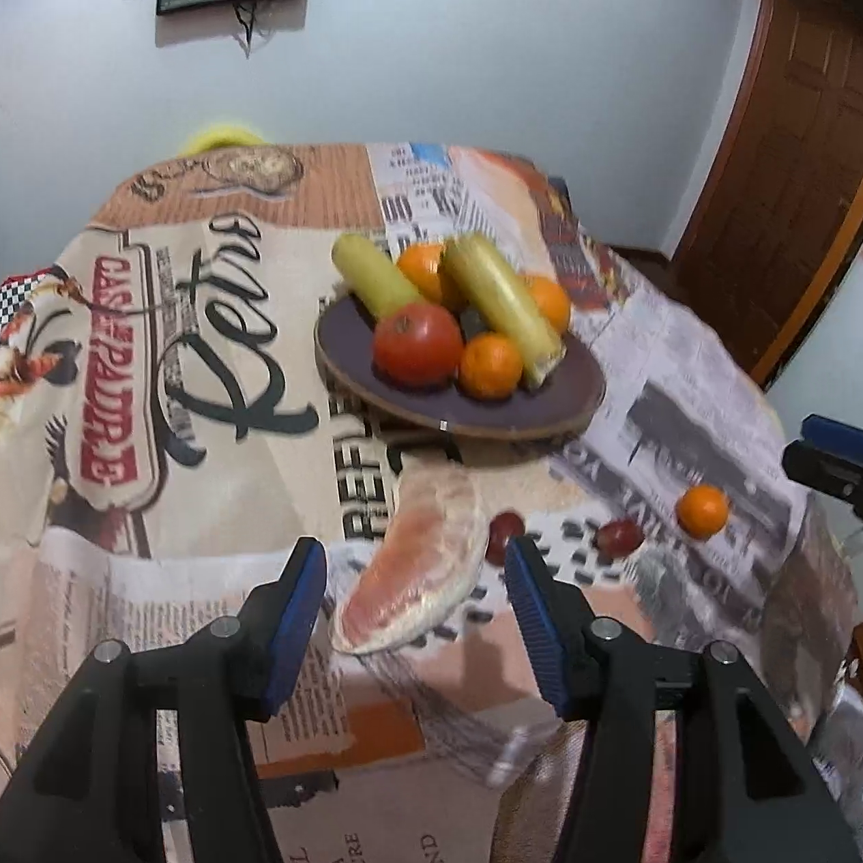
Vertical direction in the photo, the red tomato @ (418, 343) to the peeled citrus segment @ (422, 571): down.
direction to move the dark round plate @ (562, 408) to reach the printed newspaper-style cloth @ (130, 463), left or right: left
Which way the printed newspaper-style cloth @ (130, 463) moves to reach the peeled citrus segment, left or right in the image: right.
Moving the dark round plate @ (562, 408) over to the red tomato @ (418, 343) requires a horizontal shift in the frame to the left.
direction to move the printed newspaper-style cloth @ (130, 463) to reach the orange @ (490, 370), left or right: right
